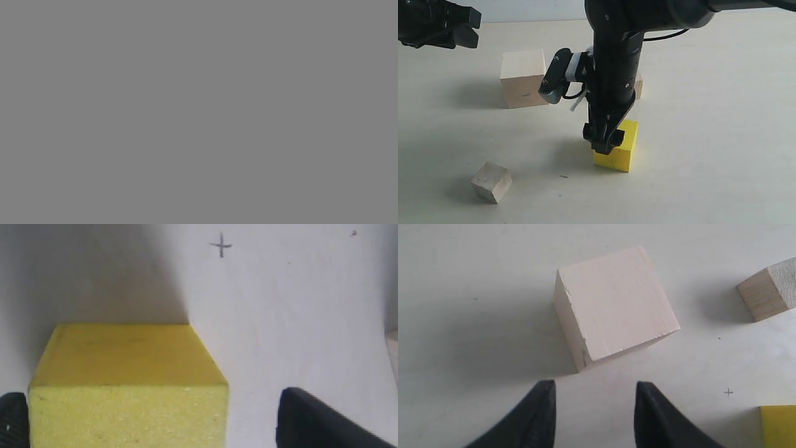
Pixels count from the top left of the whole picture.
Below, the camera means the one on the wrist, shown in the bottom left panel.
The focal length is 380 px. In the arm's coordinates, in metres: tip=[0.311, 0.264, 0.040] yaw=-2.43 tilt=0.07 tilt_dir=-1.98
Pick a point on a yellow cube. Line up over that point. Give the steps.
Yellow cube: pixel (129, 439)
Where the gripper would land: (153, 418)
Error right in the image: about -0.008 m
Error up in the image: about -0.005 m
Image right, in the arm's axes = (cos(yaw), sin(yaw)) = (cos(-2.43), sin(-2.43)) = (-0.757, -0.653)
Image up, in the arm's axes = (-sin(yaw), cos(yaw)) = (0.653, -0.757)
Move = error right * image right + error up * image up = -0.008 * (-0.757, -0.653) + (-0.005) * (0.653, -0.757) = (0.003, 0.009) m
New position = tip + move = (0.311, 0.264) + (0.003, 0.009) = (0.314, 0.273) m
Distance to move = sqrt(0.003^2 + 0.009^2) = 0.009 m
Lined up already (within 0.02 m)? 0.009 < 0.02, so yes
